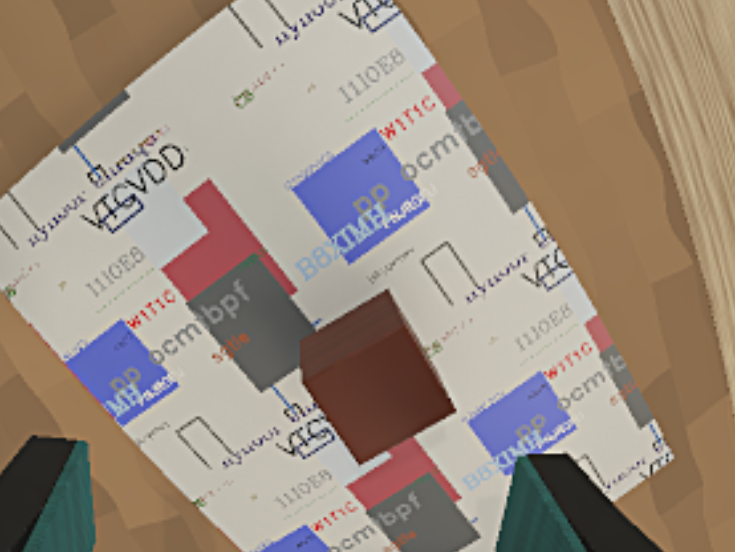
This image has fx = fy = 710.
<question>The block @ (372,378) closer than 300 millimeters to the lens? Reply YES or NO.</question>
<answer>YES</answer>
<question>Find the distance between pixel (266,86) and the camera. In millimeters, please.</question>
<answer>The depth is 165 millimeters.</answer>
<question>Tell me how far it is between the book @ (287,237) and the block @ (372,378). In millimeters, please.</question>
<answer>About 42 millimeters apart.</answer>
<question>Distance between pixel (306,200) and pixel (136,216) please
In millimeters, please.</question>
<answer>My estimate is 43 millimeters.</answer>
